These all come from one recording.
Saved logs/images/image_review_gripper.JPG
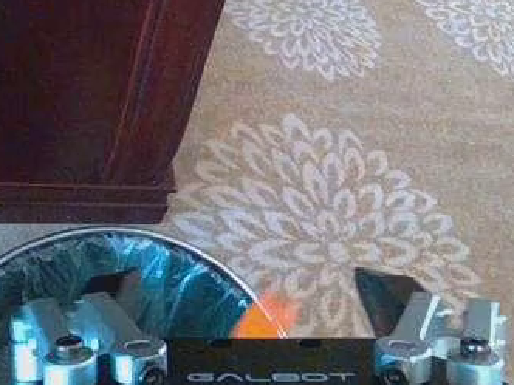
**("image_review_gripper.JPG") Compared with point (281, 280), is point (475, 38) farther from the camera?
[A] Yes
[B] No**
[A] Yes

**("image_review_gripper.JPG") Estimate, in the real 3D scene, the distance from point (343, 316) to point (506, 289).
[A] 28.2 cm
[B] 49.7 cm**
[A] 28.2 cm

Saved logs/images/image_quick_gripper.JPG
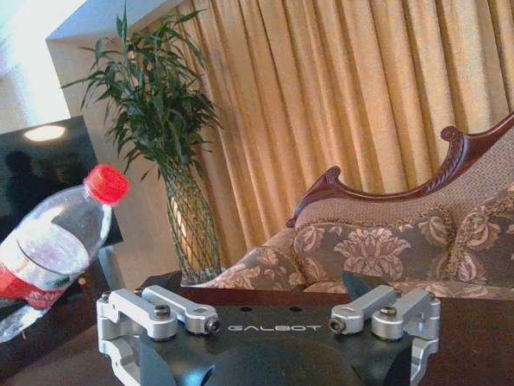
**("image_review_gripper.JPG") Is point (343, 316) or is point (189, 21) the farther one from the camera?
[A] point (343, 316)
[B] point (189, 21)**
[A] point (343, 316)

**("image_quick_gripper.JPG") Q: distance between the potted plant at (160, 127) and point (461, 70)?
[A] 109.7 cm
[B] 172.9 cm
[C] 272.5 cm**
[B] 172.9 cm

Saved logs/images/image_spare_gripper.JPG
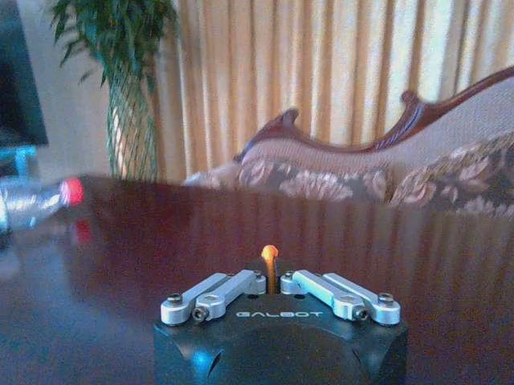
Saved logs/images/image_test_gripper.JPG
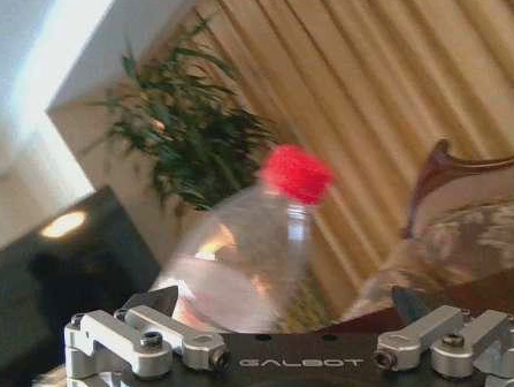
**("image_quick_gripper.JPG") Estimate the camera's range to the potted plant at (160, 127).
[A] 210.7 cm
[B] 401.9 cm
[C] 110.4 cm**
[A] 210.7 cm

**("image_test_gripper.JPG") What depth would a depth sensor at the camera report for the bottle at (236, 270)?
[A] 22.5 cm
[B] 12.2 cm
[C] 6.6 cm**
[A] 22.5 cm

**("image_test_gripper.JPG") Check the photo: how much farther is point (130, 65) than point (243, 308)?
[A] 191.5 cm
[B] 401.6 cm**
[A] 191.5 cm

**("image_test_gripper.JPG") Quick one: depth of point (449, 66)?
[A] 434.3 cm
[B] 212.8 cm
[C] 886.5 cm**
[B] 212.8 cm

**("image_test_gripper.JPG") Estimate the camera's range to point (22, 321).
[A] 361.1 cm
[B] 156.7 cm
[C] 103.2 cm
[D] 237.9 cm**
[D] 237.9 cm

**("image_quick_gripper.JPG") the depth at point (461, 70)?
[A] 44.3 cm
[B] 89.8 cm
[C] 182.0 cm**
[C] 182.0 cm

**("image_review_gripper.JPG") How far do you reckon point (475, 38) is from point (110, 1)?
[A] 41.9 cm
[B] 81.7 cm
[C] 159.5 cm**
[B] 81.7 cm

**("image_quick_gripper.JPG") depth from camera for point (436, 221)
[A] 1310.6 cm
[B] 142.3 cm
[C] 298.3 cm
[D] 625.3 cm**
[B] 142.3 cm

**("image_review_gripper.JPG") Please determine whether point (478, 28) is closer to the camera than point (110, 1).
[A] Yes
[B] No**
[B] No

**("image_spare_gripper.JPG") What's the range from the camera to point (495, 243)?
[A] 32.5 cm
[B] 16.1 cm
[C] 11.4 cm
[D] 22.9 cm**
[A] 32.5 cm

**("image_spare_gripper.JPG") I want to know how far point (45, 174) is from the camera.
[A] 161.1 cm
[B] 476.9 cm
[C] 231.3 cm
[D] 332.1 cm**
[C] 231.3 cm

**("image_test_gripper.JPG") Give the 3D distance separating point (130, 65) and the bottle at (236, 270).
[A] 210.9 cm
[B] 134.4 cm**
[A] 210.9 cm

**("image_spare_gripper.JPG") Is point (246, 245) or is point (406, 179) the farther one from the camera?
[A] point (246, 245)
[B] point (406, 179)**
[B] point (406, 179)

